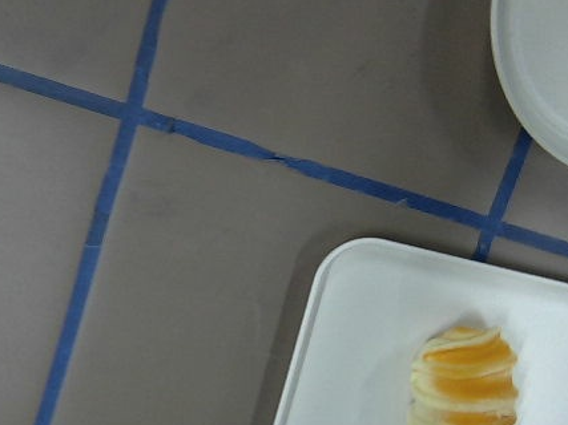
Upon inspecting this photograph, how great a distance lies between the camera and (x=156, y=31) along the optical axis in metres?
0.361

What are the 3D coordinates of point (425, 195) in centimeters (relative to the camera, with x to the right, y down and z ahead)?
(8.9, -1.0, 39.6)

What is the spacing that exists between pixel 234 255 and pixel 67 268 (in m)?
0.103

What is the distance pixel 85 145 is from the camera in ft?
1.200

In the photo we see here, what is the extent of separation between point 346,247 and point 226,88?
0.397ft

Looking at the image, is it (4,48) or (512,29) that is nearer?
(4,48)

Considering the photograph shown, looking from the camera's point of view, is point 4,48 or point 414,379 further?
point 414,379

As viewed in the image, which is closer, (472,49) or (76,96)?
(76,96)

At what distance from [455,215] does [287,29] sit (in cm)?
15.6

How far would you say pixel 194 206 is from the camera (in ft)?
1.243

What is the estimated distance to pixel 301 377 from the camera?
0.402 m

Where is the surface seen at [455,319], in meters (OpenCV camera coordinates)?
(0.113, 0.071, 0.410)

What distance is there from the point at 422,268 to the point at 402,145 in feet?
0.264

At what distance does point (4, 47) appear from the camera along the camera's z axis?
35.2cm

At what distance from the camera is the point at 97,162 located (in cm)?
36.8

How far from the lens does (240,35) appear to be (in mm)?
367

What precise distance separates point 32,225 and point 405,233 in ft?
0.758

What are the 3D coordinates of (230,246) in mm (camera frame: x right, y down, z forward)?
(-33, 21, 385)

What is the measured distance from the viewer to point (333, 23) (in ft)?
1.223

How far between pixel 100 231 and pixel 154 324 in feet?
0.223

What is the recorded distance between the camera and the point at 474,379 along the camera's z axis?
14.77 inches
